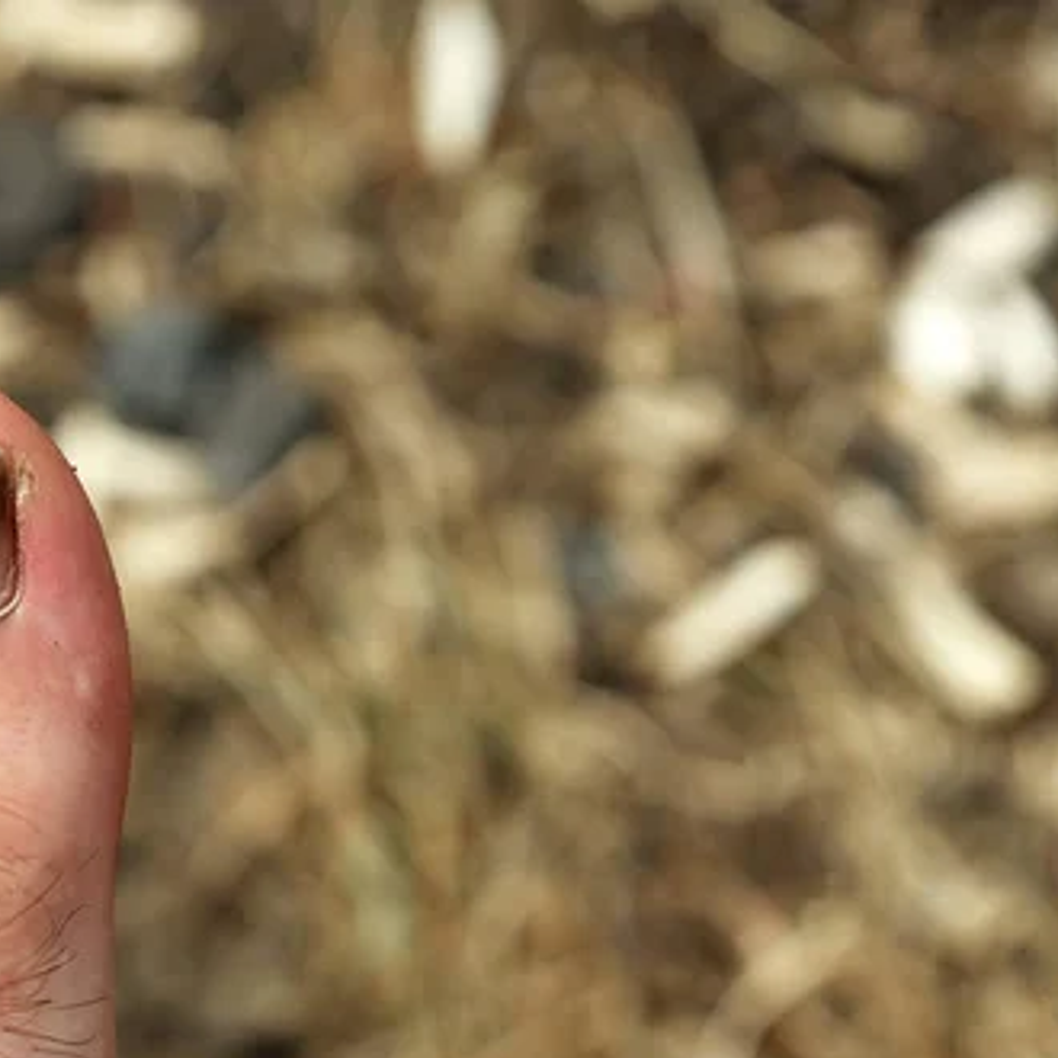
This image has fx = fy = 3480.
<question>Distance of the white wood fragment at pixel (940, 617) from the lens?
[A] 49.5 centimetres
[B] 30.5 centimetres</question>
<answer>B</answer>
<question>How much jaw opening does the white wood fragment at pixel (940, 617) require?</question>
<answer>0.7 centimetres</answer>
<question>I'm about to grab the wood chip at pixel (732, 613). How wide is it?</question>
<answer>0.7 centimetres</answer>
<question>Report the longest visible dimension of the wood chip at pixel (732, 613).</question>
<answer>1.8 centimetres</answer>
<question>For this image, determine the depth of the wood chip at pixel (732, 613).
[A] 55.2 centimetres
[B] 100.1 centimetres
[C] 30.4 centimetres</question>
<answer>C</answer>
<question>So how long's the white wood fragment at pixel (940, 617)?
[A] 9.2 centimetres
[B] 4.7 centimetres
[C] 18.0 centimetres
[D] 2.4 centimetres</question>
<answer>D</answer>
